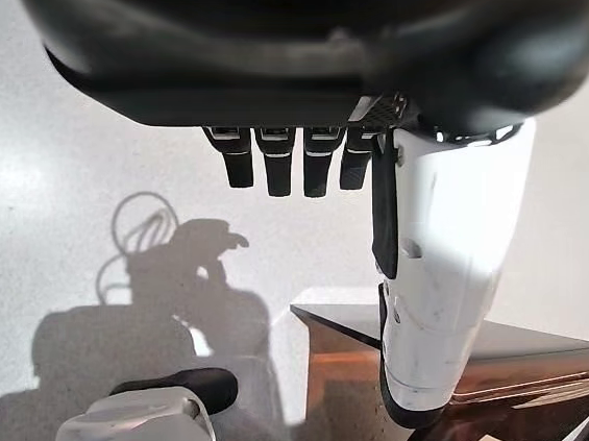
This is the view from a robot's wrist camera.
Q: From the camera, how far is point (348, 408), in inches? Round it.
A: Around 24 inches.
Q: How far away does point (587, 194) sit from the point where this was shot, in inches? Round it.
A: Around 39 inches.
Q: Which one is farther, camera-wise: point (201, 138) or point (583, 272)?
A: Point (583, 272).
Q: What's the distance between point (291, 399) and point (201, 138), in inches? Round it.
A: Around 20 inches.
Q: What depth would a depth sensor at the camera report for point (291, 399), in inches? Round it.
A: Around 23 inches.
